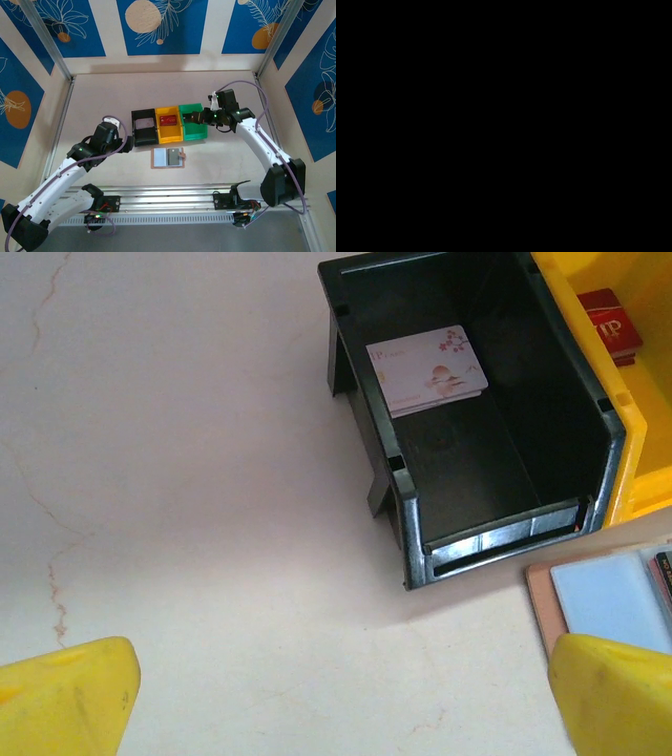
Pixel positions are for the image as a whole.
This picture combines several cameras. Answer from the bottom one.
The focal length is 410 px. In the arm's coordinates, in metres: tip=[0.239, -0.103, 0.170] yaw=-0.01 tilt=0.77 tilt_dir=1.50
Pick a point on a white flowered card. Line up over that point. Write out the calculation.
White flowered card: pixel (427, 368)
Where the gripper would land: (327, 647)
Offset right in the image ~ 0.069 m
Offset up in the image ~ 0.184 m
Image right, in the arm's axes = (cos(yaw), sin(yaw)) = (cos(-0.01), sin(-0.01)) = (1.000, -0.010)
Image up, in the arm's axes = (-sin(yaw), cos(yaw)) = (0.010, 1.000)
Move = offset right * image right + offset up * image up = 0.069 * (1.000, -0.010) + 0.184 * (0.010, 1.000) = (0.071, 0.183) m
Target = tip + move = (0.239, -0.103) + (0.071, 0.183) = (0.310, 0.080) m
Distance to move = sqrt(0.071**2 + 0.183**2) = 0.196 m
Already lined up (within 0.02 m)? 0.196 >= 0.02, so no
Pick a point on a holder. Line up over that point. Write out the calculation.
Holder: pixel (609, 604)
Where the gripper would land: (327, 647)
Offset right in the image ~ 0.169 m
Offset up in the image ~ 0.023 m
Image right, in the arm's axes = (cos(yaw), sin(yaw)) = (cos(-0.01), sin(-0.01)) = (1.000, -0.010)
Image up, in the arm's axes = (-sin(yaw), cos(yaw)) = (0.010, 1.000)
Move = offset right * image right + offset up * image up = 0.169 * (1.000, -0.010) + 0.023 * (0.010, 1.000) = (0.169, 0.021) m
Target = tip + move = (0.239, -0.103) + (0.169, 0.021) = (0.408, -0.082) m
Distance to move = sqrt(0.169**2 + 0.021**2) = 0.170 m
Already lined up (within 0.02 m)? 0.170 >= 0.02, so no
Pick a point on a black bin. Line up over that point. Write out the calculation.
Black bin: pixel (472, 441)
Where the gripper would land: (327, 647)
Offset right in the image ~ 0.098 m
Offset up in the image ~ 0.131 m
Image right, in the arm's axes = (cos(yaw), sin(yaw)) = (cos(-0.01), sin(-0.01)) = (1.000, -0.010)
Image up, in the arm's axes = (-sin(yaw), cos(yaw)) = (0.010, 1.000)
Move = offset right * image right + offset up * image up = 0.098 * (1.000, -0.010) + 0.131 * (0.010, 1.000) = (0.099, 0.130) m
Target = tip + move = (0.239, -0.103) + (0.099, 0.130) = (0.338, 0.027) m
Distance to move = sqrt(0.099**2 + 0.130**2) = 0.163 m
Already lined up (within 0.02 m)? 0.163 >= 0.02, so no
